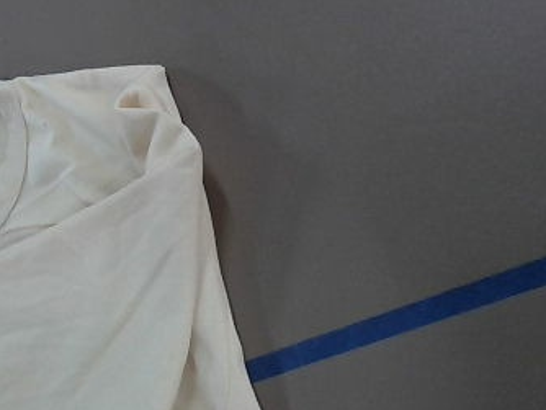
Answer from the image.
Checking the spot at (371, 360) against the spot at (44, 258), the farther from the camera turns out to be the spot at (44, 258).
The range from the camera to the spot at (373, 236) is 319 mm.
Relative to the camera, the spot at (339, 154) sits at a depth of 328 mm.
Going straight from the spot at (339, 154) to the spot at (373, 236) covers 38 mm.
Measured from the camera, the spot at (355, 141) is 325 mm away.
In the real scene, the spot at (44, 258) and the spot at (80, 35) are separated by 117 mm, point to point.
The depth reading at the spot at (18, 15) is 404 mm.
